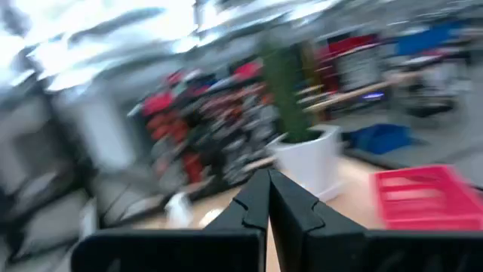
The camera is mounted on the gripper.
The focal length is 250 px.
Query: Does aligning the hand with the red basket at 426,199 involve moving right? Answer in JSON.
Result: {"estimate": true}
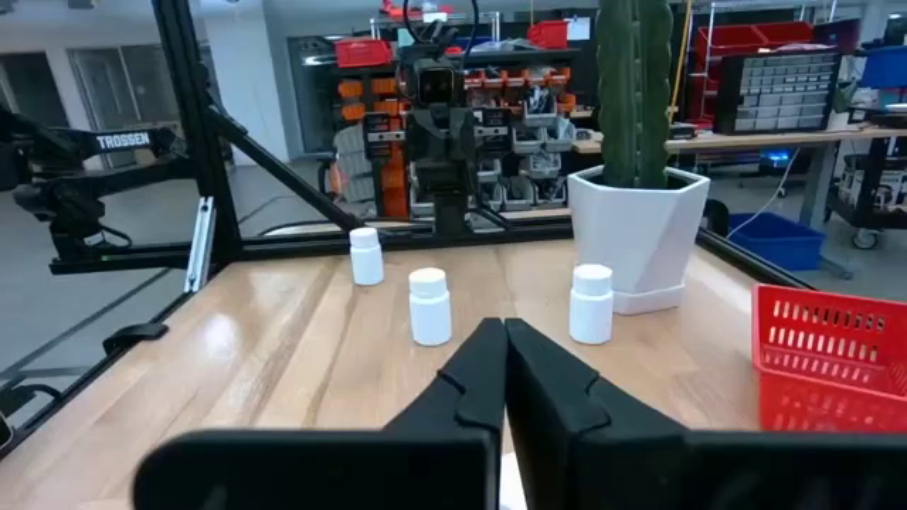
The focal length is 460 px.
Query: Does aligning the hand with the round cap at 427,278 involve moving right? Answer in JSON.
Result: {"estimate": false}
